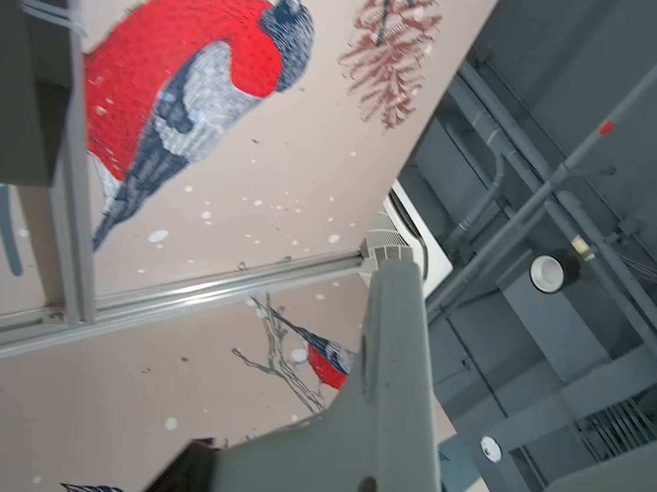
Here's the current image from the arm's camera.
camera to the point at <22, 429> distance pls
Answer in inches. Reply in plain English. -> The estimated depth of the point at <22, 429> from the camera is 22.8 in.
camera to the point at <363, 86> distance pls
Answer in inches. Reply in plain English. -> The estimated depth of the point at <363, 86> from the camera is 23.5 in.
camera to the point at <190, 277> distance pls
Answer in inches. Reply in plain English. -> The estimated depth of the point at <190, 277> from the camera is 29.8 in.
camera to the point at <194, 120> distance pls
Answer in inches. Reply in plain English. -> The estimated depth of the point at <194, 120> from the camera is 20.8 in.
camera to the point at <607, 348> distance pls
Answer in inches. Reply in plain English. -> The estimated depth of the point at <607, 348> from the camera is 69.4 in.
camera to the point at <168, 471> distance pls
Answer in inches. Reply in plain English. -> The estimated depth of the point at <168, 471> from the camera is 6.9 in.
